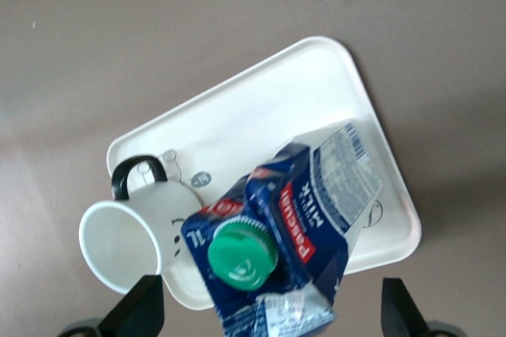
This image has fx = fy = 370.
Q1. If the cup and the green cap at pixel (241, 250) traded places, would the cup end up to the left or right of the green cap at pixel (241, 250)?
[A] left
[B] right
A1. B

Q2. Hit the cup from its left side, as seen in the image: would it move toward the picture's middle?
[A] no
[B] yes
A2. B

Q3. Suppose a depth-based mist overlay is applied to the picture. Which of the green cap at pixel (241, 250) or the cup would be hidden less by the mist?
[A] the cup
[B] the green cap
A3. B

